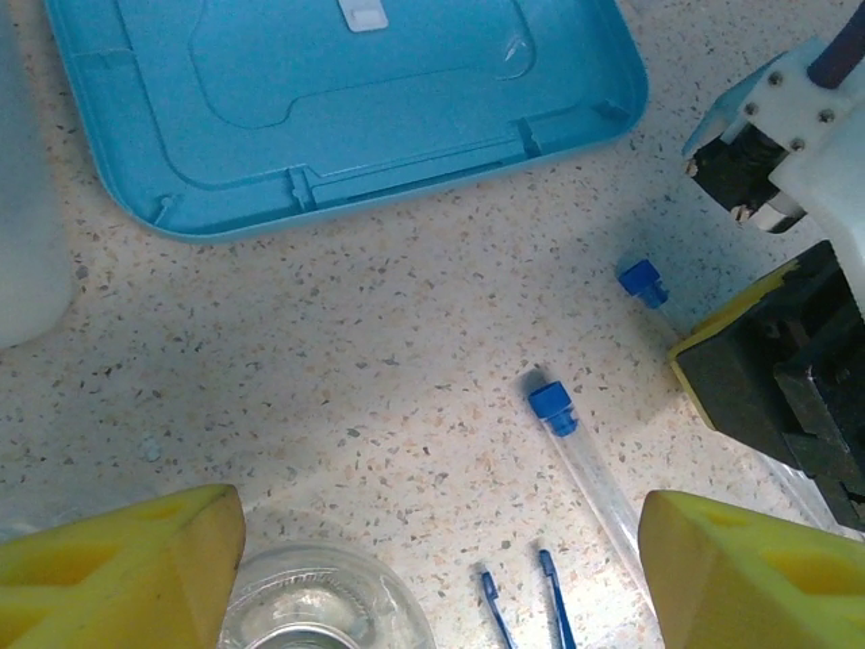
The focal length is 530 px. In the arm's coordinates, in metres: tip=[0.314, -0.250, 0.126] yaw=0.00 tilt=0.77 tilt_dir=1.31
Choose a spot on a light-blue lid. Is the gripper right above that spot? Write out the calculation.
Light-blue lid: pixel (241, 118)
Where the gripper would land: (368, 489)
Offset right in the image ≈ -0.060 m
Offset up in the image ≈ 0.146 m
Image right, in the arm's axes = (cos(yaw), sin(yaw)) = (cos(0.00), sin(0.00)) = (1.000, 0.000)
Image up, in the arm's axes = (-sin(yaw), cos(yaw)) = (0.000, 1.000)
Move = offset right × image right + offset up × image up = -0.060 × (1.000, 0.000) + 0.146 × (0.000, 1.000) = (-0.060, 0.146) m
Target = tip + move = (0.314, -0.250) + (-0.060, 0.146) = (0.254, -0.104) m
Distance to move = √((-0.060)² + 0.146²) = 0.158 m
Lined up (within 0.02 m)? 0.158 ≥ 0.02, so no
